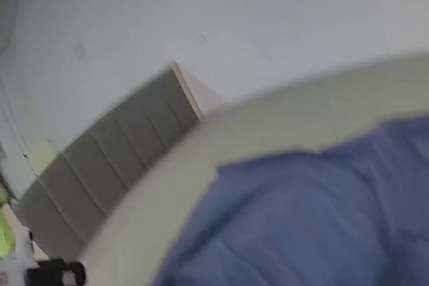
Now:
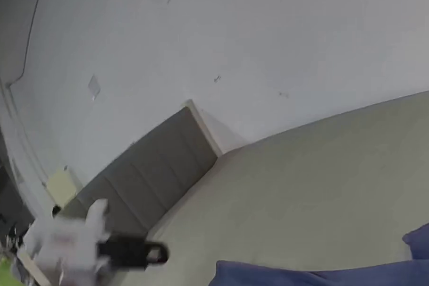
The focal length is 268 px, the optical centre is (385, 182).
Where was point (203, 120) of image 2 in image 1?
[185, 80]
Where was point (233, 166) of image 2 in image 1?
[214, 123]
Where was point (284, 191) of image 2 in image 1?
[260, 137]
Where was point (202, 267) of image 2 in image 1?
[178, 206]
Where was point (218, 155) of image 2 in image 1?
[198, 117]
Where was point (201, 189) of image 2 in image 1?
[181, 145]
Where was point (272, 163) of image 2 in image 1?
[251, 116]
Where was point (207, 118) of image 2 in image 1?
[190, 79]
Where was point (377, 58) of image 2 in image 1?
[357, 22]
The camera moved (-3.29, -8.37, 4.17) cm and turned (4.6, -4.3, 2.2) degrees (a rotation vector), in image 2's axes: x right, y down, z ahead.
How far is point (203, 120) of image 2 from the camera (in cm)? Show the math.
Match in image 1: (185, 80)
Lens distortion: too large to triangulate
Depth by eye ~ 128.6 cm
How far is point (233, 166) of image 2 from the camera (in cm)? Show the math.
Match in image 1: (214, 123)
Lens distortion: too large to triangulate
Depth by eye ~ 110.0 cm
